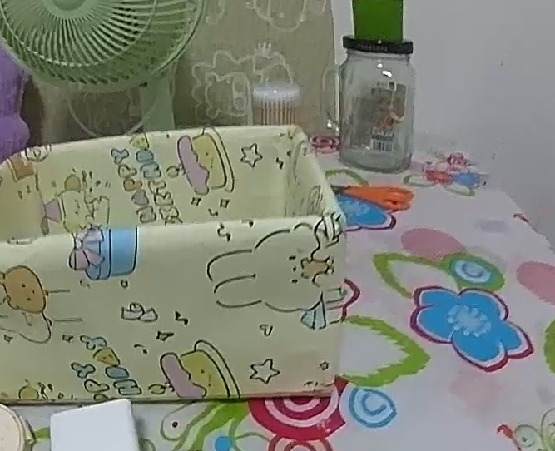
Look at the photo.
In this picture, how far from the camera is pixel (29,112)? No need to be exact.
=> 25 inches
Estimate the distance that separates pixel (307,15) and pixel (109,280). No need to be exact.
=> 20 inches
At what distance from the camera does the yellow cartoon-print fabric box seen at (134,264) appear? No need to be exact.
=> 8 inches
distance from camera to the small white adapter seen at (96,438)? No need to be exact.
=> 7 inches
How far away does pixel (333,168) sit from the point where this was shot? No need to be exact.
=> 22 inches
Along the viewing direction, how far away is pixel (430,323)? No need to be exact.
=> 12 inches
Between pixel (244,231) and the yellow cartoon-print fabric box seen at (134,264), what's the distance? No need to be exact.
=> 2 inches
